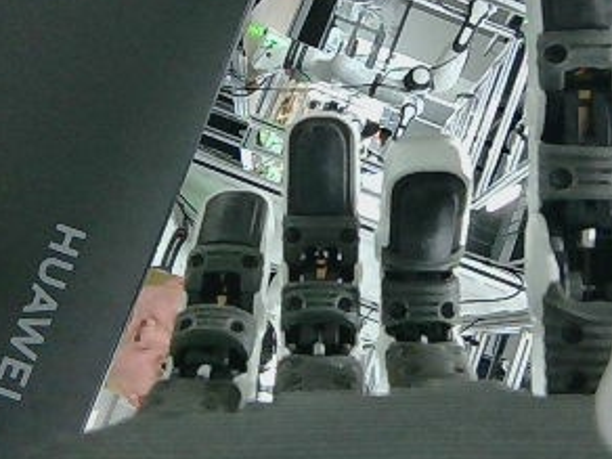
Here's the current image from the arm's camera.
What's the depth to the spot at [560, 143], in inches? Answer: The spot at [560, 143] sits about 6.8 inches away.
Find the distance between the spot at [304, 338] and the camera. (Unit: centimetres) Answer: 21.4 centimetres from the camera.
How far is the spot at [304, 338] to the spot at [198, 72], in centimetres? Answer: Approximately 41.0 centimetres.
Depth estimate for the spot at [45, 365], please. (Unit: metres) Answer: 0.589 metres or so.
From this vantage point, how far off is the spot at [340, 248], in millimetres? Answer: Maybe 219 millimetres.
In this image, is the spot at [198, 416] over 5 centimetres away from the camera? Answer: Yes.
